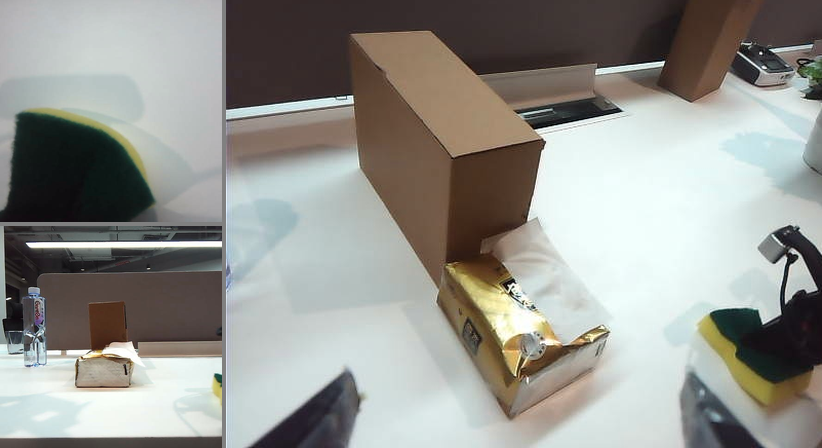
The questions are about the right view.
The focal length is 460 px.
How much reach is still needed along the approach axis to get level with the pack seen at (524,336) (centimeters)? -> That'd be 21.6 cm.
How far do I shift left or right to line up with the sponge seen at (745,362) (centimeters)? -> About 19.1 cm right.
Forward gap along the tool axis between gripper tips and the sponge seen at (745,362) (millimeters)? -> About 273 mm, forward only.
